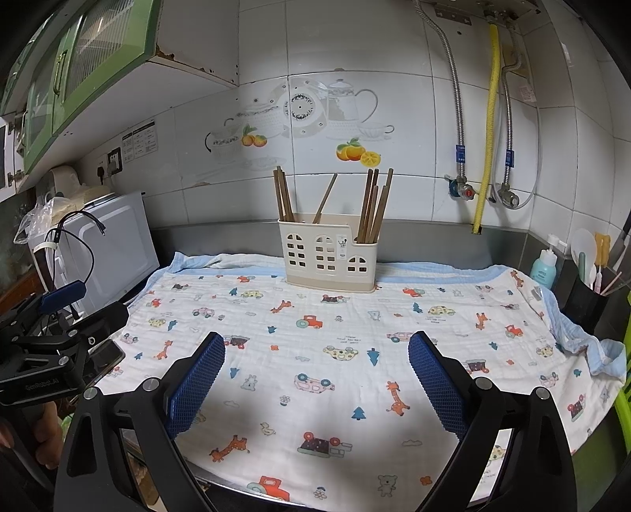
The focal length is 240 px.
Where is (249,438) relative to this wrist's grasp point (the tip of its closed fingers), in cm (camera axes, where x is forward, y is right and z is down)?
(9.6, -7.8, 16.3)

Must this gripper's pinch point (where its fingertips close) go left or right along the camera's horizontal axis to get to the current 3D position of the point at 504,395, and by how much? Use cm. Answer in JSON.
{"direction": "right", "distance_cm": 6.2}

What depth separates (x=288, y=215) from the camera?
1.612 feet

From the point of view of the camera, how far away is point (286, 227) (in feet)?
1.540

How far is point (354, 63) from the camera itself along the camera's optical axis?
393mm

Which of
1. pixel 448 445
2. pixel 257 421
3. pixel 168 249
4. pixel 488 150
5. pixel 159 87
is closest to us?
pixel 448 445

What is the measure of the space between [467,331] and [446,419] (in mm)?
361

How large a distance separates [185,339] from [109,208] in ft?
1.286

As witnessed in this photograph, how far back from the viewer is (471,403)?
0.058m

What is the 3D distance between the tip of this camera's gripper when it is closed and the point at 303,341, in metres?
0.259

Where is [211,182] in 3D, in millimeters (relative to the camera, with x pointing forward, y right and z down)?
(574, -272, -225)

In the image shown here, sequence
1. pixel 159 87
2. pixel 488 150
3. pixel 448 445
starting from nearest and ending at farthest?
pixel 448 445 < pixel 159 87 < pixel 488 150

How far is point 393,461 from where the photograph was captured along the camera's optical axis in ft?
0.618

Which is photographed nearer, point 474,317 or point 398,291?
point 474,317

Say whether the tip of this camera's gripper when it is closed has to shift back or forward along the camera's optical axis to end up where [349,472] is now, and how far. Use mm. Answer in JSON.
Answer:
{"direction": "forward", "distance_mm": 55}

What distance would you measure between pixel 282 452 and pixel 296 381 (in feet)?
0.357

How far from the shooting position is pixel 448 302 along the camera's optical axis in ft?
1.410

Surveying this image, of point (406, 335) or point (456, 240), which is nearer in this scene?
point (406, 335)

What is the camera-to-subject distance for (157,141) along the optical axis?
20.76 inches

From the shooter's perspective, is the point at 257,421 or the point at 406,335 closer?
the point at 257,421

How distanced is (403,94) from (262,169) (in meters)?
0.380

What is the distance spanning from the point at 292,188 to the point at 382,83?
33.4cm

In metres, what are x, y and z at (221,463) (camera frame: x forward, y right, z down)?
(0.190, -0.104, 0.218)

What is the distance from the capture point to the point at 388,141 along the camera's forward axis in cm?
47.2

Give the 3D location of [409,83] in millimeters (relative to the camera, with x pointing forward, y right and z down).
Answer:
(396, 211, -413)

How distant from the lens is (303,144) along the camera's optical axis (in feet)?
1.654

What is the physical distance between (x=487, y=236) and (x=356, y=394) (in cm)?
50.8
